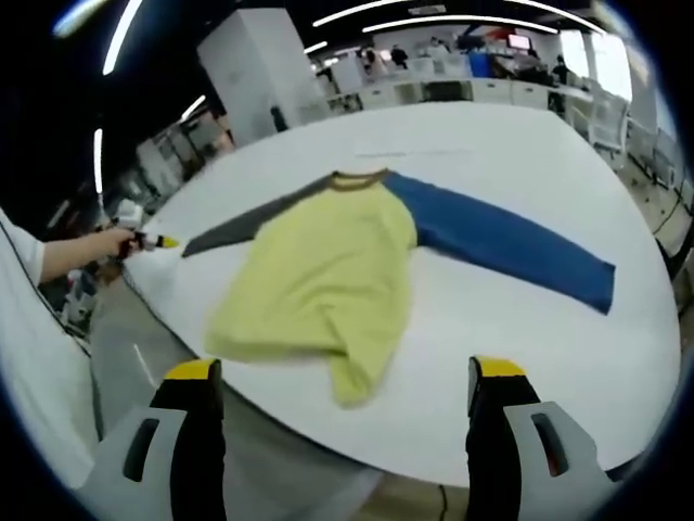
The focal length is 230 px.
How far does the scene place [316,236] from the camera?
0.38 metres

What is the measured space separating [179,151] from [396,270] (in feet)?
20.91

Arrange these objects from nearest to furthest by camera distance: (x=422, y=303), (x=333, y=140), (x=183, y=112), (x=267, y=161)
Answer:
(x=422, y=303) < (x=333, y=140) < (x=267, y=161) < (x=183, y=112)

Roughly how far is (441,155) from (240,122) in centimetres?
329.9

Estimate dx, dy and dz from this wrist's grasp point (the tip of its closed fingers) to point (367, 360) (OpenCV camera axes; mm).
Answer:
(11, 38, 72)

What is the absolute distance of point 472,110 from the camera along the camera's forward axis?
64.3 cm

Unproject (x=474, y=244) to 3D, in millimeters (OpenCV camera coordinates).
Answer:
(166, -20, 259)

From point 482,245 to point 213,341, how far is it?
39.7 centimetres

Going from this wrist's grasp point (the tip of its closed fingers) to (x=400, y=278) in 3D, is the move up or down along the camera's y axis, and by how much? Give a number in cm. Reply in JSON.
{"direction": "up", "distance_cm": 3.4}

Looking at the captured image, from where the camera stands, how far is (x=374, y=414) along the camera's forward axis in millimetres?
176

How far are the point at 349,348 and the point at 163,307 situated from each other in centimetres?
47.8

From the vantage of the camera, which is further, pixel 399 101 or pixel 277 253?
pixel 399 101

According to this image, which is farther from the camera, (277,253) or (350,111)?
(350,111)

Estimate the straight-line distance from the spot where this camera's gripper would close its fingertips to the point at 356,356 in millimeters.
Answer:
83

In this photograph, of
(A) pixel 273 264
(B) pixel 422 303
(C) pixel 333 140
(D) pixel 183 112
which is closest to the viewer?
(B) pixel 422 303

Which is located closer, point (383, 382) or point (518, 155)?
point (383, 382)

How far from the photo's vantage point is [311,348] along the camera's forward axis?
238 mm

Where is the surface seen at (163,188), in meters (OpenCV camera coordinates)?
(-4.422, -1.765, 4.172)

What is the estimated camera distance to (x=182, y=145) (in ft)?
13.89

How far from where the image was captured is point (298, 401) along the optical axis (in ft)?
0.67

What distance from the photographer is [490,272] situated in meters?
0.23

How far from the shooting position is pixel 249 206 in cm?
57.7

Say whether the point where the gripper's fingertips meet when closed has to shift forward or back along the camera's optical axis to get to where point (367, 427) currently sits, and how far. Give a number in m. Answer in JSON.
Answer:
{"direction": "forward", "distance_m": 0.041}

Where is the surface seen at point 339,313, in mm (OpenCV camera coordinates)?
(-4, 59, 254)

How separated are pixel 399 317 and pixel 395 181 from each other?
27.6cm

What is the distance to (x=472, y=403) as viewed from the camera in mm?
76

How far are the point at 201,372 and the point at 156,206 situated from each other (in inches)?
239.85
